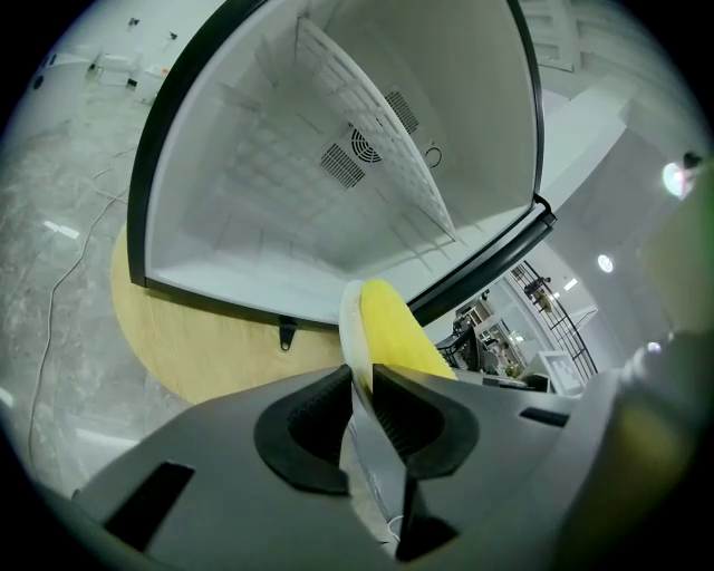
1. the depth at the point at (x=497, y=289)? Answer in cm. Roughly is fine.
445cm
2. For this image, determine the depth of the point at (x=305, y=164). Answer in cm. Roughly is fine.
26cm
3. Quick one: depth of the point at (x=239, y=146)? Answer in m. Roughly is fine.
0.19m
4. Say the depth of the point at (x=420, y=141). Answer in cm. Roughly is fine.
27cm
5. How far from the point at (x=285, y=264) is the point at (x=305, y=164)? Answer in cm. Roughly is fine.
19cm
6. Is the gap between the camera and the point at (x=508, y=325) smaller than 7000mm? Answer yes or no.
Yes
